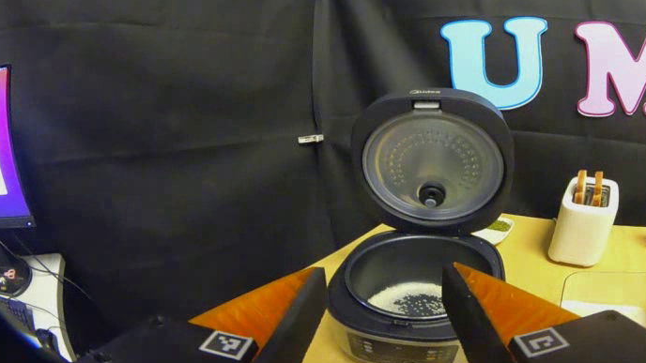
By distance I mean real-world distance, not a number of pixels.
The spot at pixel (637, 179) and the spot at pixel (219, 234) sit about 130.1 centimeters from each other.
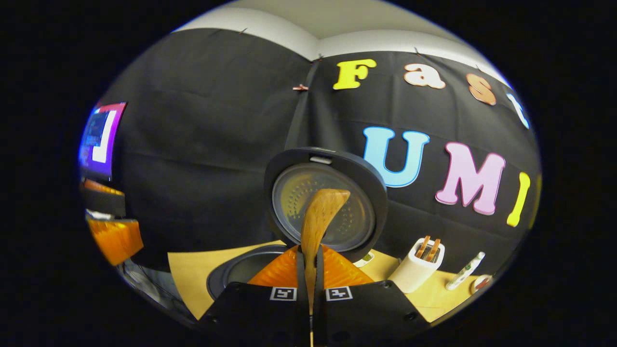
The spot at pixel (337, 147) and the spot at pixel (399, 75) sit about 66.8 centimeters from each other.
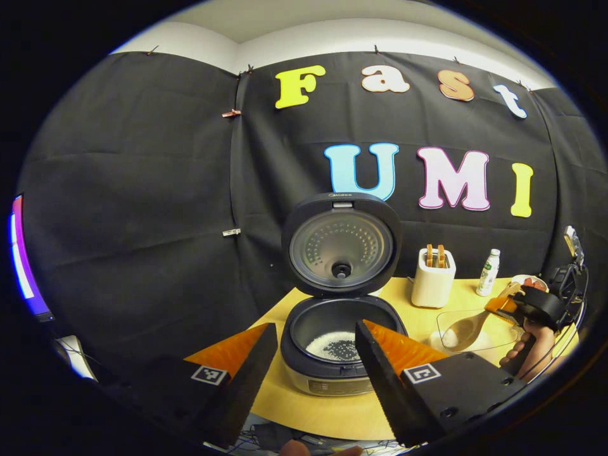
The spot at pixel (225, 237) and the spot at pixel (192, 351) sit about 68.5 centimeters from each other.
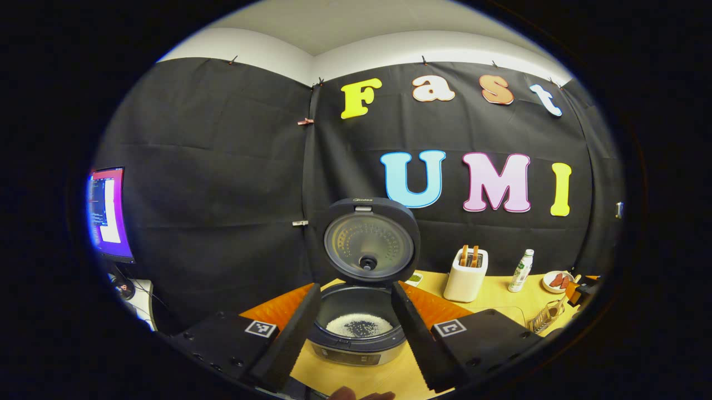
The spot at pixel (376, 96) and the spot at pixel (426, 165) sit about 56.0 centimeters from each other.
